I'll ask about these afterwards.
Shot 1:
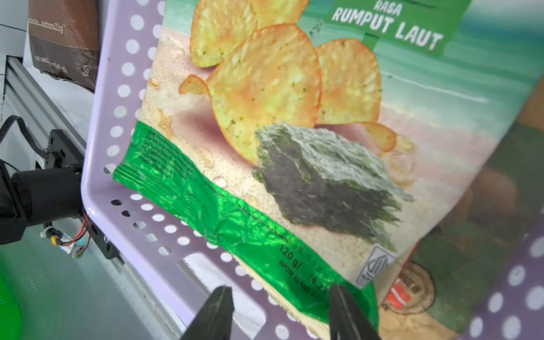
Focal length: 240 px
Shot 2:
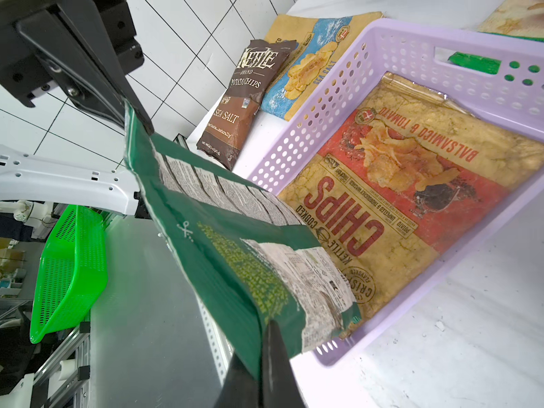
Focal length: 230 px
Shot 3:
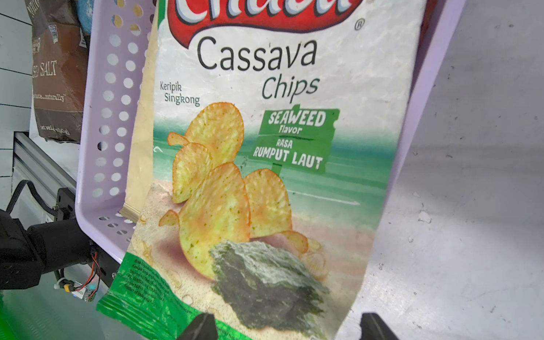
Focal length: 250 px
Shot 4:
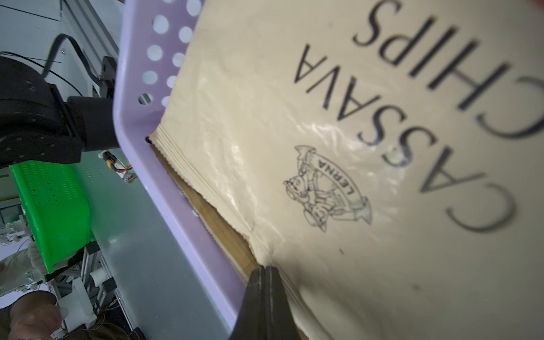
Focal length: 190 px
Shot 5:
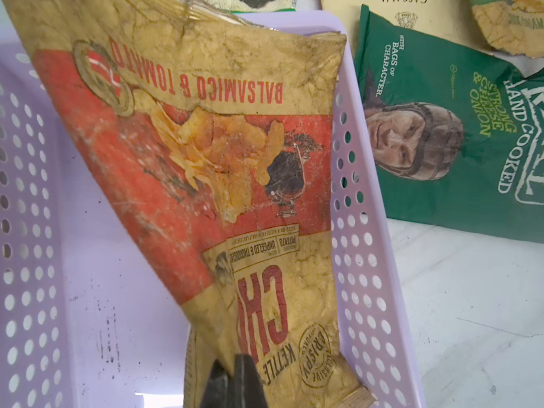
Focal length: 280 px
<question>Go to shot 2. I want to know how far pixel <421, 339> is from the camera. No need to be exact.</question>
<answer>Its depth is about 26 cm.</answer>
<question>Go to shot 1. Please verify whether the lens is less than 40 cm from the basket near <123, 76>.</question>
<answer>Yep</answer>
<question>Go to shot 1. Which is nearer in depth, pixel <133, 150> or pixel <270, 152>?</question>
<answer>Pixel <270, 152> is closer.</answer>
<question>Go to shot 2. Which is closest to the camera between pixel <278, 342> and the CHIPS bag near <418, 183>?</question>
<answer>Pretty sure it's pixel <278, 342>.</answer>
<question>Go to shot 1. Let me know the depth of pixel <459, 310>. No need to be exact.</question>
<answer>Close to 11 cm.</answer>
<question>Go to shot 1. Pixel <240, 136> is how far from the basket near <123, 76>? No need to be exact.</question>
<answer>About 12 cm, straight-line.</answer>
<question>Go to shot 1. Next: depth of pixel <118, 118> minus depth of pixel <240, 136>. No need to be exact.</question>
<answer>My estimate is 6 cm.</answer>
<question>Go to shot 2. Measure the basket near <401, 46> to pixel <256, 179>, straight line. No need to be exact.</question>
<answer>Best guess: 26 cm.</answer>
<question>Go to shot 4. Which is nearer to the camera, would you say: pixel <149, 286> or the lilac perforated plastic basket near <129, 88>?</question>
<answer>The lilac perforated plastic basket near <129, 88> is nearer.</answer>
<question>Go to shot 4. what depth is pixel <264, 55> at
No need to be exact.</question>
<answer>Maybe 7 cm.</answer>
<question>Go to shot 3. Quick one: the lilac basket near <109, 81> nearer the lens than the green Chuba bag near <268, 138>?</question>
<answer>Nope</answer>
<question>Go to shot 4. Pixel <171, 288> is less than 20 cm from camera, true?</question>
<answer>Nope</answer>
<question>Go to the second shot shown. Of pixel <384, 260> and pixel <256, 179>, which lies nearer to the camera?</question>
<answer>That would be pixel <384, 260>.</answer>
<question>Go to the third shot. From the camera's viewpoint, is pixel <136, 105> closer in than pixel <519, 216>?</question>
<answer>Nope</answer>
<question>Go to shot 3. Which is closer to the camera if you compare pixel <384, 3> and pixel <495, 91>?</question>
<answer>It looks like pixel <384, 3> is nearer.</answer>
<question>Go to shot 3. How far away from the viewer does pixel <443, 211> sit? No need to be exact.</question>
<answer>Depth: 16 cm.</answer>
